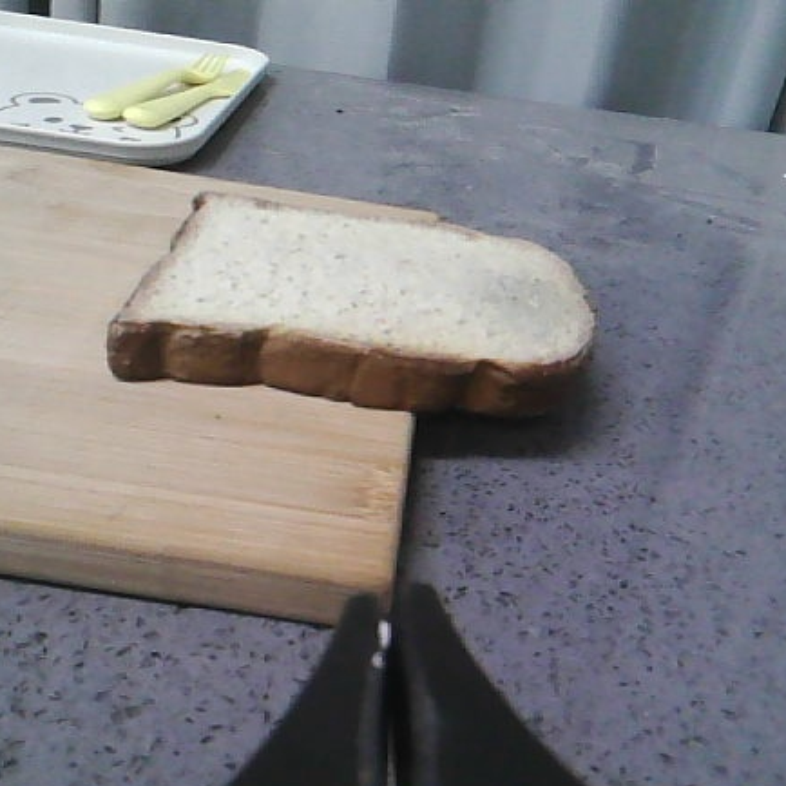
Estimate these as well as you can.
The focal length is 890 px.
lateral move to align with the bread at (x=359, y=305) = left: 11 mm
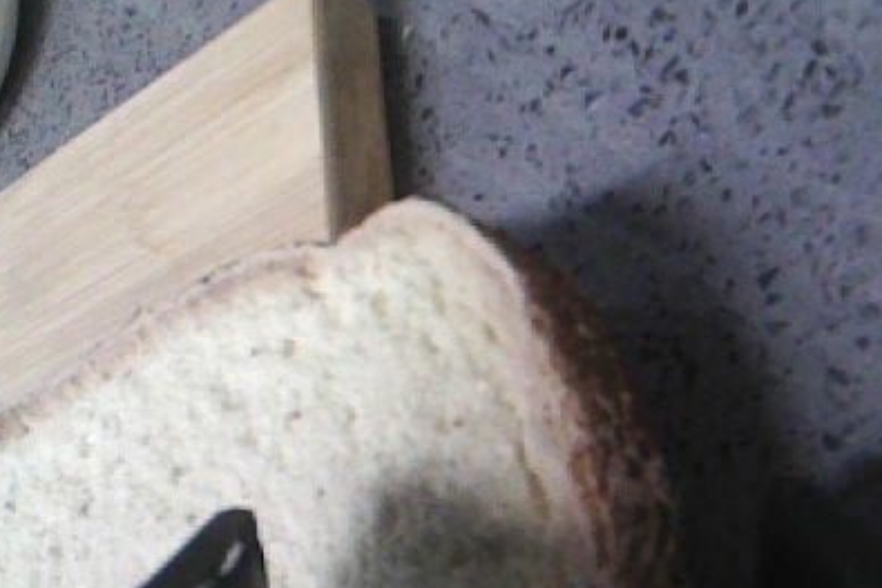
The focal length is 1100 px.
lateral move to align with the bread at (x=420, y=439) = left: 13 mm
